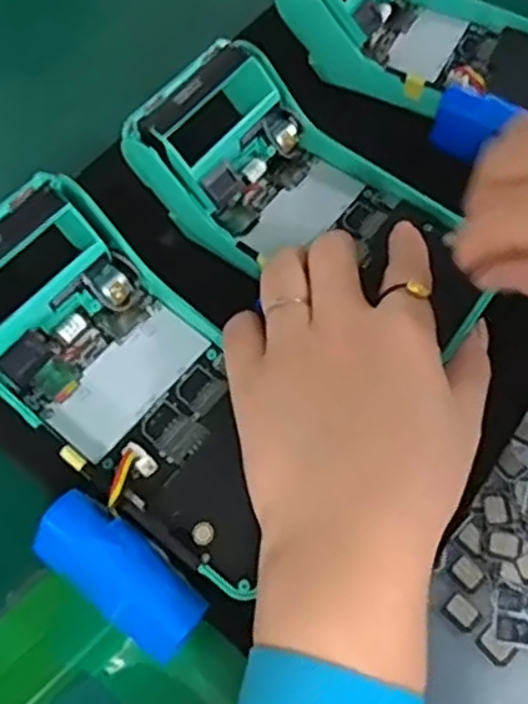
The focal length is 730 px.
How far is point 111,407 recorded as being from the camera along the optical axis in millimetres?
306

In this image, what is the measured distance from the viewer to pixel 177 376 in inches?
12.22

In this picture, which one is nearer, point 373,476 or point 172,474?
point 373,476

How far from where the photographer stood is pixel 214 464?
29.4 centimetres

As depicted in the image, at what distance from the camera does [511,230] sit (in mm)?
245

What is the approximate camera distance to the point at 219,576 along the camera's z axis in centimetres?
27.2

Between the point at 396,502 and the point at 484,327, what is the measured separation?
0.099 m

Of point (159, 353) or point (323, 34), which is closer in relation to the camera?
point (159, 353)

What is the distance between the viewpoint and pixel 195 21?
99.1cm

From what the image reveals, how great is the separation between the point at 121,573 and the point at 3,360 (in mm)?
89

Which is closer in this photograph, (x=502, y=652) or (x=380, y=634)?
(x=380, y=634)

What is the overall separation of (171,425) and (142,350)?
36 mm

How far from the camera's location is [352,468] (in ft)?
0.820

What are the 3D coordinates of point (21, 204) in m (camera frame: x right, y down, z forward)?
(-0.091, -0.057, 0.281)

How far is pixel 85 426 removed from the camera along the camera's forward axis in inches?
11.96

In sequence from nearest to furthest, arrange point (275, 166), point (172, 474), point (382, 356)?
point (382, 356) < point (172, 474) < point (275, 166)

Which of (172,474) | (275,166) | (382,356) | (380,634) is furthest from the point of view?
(275,166)

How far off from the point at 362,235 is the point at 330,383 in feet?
0.333

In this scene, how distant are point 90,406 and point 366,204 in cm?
15.6

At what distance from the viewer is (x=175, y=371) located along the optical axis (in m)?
0.311

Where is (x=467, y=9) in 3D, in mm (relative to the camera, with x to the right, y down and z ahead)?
(114, -193, 384)

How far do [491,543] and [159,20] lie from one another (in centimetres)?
87.5

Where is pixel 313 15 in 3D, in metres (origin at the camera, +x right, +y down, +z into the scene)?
(0.025, -0.171, 0.354)
